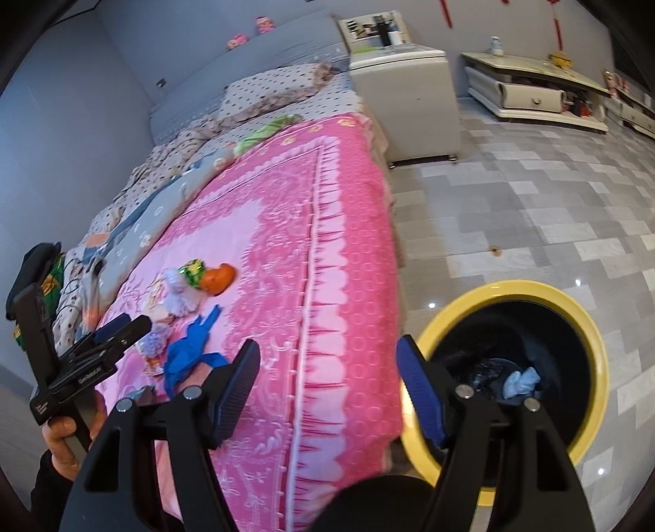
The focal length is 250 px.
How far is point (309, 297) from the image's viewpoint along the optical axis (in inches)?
11.75

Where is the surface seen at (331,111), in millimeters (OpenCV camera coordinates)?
(17, -644, 816)

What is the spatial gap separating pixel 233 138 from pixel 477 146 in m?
1.412

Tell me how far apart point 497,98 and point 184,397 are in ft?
6.758

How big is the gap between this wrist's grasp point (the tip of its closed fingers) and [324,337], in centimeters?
13.3

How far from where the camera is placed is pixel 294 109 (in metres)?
1.107

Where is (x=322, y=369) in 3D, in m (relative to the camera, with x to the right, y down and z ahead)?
(-0.004, 0.090, 0.239)

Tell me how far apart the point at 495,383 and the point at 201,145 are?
1.979 metres

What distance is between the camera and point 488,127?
1.202 metres

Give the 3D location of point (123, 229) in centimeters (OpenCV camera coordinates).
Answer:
(-93.4, -22.8, 85.4)

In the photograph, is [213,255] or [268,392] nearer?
[268,392]

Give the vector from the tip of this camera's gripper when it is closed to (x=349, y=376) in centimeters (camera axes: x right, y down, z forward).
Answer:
(2.1, 5.9, 10.4)

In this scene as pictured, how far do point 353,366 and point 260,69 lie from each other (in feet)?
6.813

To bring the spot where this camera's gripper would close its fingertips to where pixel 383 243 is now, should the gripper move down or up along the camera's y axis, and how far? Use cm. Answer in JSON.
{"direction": "up", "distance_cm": 8.7}

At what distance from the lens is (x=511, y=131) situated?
1112 millimetres

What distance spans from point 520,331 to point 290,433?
0.340m

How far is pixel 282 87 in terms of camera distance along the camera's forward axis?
1.186 metres

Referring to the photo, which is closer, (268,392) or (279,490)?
(279,490)

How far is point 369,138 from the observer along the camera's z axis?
0.641 meters

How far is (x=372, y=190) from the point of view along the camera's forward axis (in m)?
0.409

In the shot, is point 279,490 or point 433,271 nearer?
point 279,490

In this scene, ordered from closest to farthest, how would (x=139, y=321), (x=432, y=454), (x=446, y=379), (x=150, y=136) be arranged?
1. (x=446, y=379)
2. (x=139, y=321)
3. (x=432, y=454)
4. (x=150, y=136)

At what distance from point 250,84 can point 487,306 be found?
1867 millimetres

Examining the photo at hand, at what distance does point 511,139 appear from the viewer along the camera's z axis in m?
1.073

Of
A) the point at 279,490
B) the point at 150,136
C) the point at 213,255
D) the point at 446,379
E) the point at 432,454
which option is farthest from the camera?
the point at 150,136

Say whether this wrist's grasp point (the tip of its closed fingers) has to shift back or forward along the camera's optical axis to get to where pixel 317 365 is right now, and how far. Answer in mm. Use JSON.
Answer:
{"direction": "forward", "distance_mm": 113}

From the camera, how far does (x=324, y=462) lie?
182 millimetres
